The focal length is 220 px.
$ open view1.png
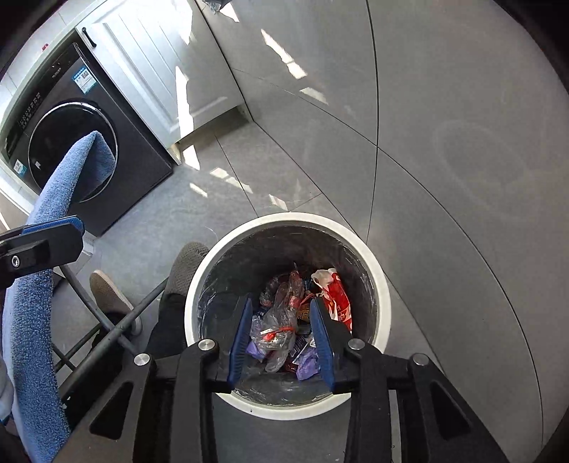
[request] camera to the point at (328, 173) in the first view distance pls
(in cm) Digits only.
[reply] 49.2
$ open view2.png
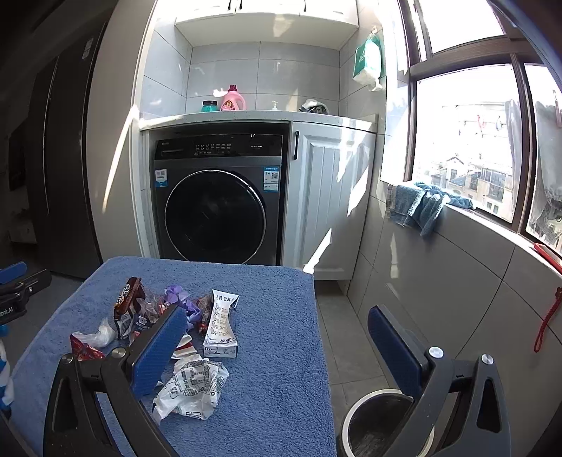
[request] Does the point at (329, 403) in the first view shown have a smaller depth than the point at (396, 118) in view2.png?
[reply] yes
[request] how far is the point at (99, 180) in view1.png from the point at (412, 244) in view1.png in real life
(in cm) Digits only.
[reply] 62.6
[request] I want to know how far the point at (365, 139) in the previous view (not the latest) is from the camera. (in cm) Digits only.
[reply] 26.5
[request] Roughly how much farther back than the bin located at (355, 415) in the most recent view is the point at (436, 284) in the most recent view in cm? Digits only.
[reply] 13.3
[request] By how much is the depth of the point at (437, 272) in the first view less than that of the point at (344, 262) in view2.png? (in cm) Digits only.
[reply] 86.3
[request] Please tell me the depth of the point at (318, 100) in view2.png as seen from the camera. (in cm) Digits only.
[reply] 128.2
